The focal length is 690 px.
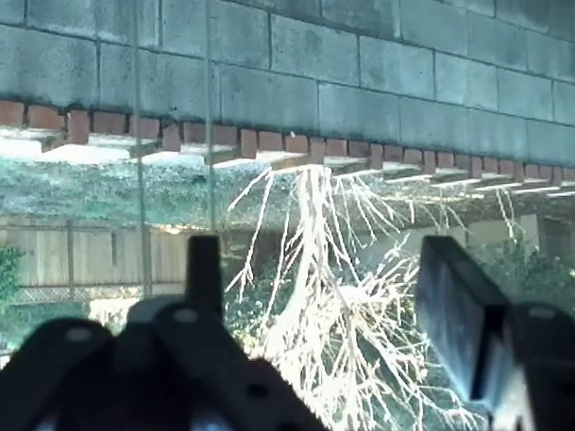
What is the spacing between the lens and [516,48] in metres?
3.042

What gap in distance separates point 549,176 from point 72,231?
84.42 inches

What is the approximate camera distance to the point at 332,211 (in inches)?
97.45

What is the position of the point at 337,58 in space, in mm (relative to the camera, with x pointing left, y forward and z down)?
(-163, 2369, -528)

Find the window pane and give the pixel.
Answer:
(34, 26)

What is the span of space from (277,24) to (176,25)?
38.0cm

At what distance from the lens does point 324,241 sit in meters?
2.461

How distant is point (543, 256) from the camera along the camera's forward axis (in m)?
3.253

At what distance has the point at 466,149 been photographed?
9.122ft

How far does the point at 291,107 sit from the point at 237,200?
34.1 centimetres

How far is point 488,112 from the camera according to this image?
2.887 m

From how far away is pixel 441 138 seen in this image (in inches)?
105.75

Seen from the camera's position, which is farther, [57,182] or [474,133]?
[474,133]

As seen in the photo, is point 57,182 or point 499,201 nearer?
point 57,182

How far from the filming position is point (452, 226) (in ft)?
9.373

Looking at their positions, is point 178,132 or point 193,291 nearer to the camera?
point 193,291

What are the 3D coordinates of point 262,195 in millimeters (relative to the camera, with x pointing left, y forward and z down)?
(86, 2266, -65)

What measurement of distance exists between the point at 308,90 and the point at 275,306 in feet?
2.388
